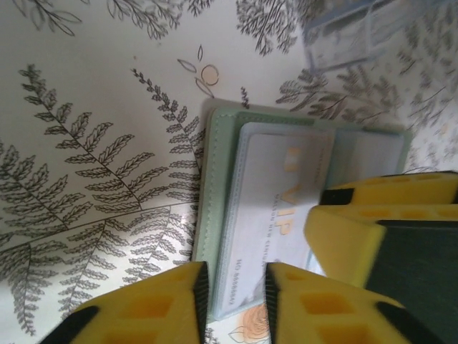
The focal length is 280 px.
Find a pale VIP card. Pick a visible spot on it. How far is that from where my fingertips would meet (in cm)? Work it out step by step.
Where the fingertips would meet: pixel (236, 274), depth ≈ 9.4 cm
Pale VIP card: pixel (283, 175), depth ≈ 12.9 cm
Ahead = object depth − fingertip depth = 12.9 − 9.4 = 3.5 cm
Right of the fingertips ≈ 2.2 cm
Down from the fingertips ≈ -3.3 cm
Total distance = √(ahead² + right² + down²) = √(3.5² + 2.2² + (-3.3)²) = 5.3 cm
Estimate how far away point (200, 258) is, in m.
0.120
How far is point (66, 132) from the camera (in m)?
0.085
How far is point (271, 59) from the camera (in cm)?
11.8
